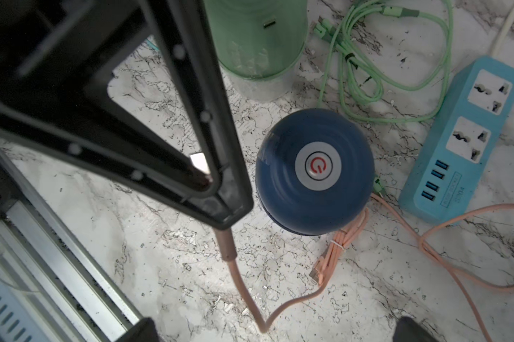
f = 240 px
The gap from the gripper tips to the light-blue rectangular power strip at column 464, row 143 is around 25.2 centimetres.
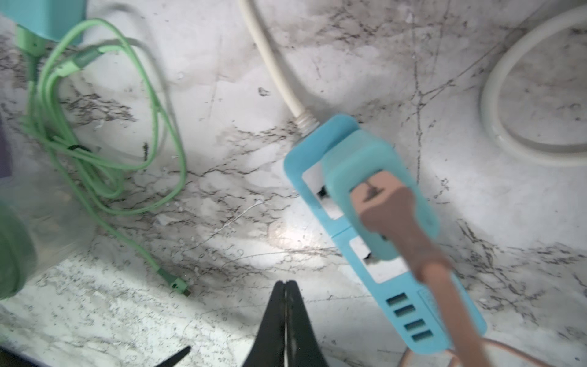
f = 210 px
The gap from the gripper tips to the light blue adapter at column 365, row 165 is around 6.7 centimetres.
